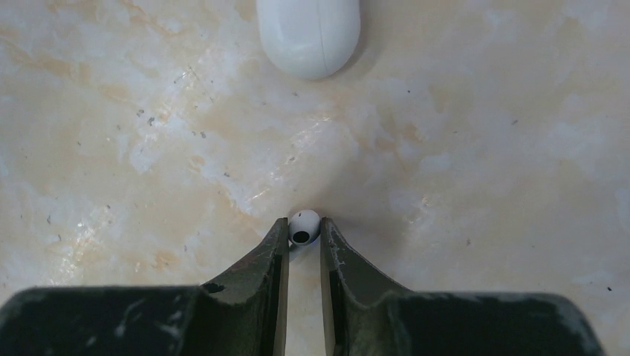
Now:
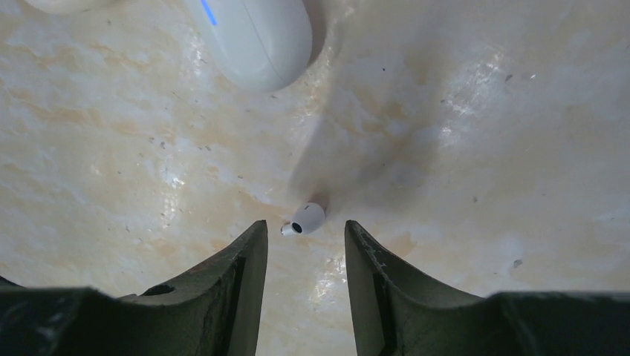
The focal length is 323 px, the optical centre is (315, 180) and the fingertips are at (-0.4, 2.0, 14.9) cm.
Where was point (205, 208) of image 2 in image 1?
[168, 206]
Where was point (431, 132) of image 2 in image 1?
[439, 161]
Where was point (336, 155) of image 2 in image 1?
[341, 168]
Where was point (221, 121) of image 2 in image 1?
[230, 108]
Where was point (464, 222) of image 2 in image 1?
[454, 267]
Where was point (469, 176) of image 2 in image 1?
[467, 215]
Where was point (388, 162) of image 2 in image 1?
[391, 185]
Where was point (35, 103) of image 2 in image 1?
[17, 43]
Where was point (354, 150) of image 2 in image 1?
[360, 166]
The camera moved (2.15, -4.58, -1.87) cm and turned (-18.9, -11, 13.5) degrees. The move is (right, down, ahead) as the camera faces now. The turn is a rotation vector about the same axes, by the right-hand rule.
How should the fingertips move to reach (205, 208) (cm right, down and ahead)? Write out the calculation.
In image 1: (168, 206)
Lens distortion: small
Corrected for the turn = (168, 206) rotated by (18.9, 11, -13.5) degrees = (233, 126)
Disparity in y = 126 - 208 = -82 px
Pixels from centre = 126 - 180 = -54 px
Depth = (focal length * move down - pixels from centre * move ahead) / disparity = (323 * (-4.58) - (-54) * (-1.87)) / (-82) = (-1479.34 - 100.98) / (-82) = -1580.32 / (-82) = 19.3 cm
Right of the camera = (x - centre x) * depth / focal length = (205 - 315) * 19.3 / 323 = -6.6 cm
Down from the camera = (y - centre y) * depth / focal length = (208 - 180) * 19.3 / 323 = 1.7 cm
From the fingertips = (right, down, depth) - fingertips = (-6.6, 1.7, 19.3) - (-0.4, 2.0, 14.9) = (-6.2, -0.3, 4.4) cm
Between the fingers? no
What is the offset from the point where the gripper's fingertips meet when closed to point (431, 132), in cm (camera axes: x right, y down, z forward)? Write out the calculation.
In image 1: (439, 161)
Lens distortion: small
Corrected for the turn = (439, 161) rotated by (18.9, 11, -13.5) degrees = (510, -4)
Disparity in y = -4 - 132 = -136 px
Pixels from centre = -4 - 180 = -184 px
Depth = (focal length * move down - pixels from centre * move ahead) / disparity = (323 * (-4.58) - (-184) * (-1.87)) / (-136) = (-1479.34 - 344.08) / (-136) = -1823.42 / (-136) = 13.4 cm
Right of the camera = (x - centre x) * depth / focal length = (431 - 315) * 13.4 / 323 = 4.8 cm
Down from the camera = (y - centre y) * depth / focal length = (132 - 180) * 13.4 / 323 = -2.0 cm
From the fingertips = (right, down, depth) - fingertips = (4.8, -2.0, 13.4) - (-0.4, 2.0, 14.9) = (5.2, -4.0, -1.5) cm
Between the fingers? no
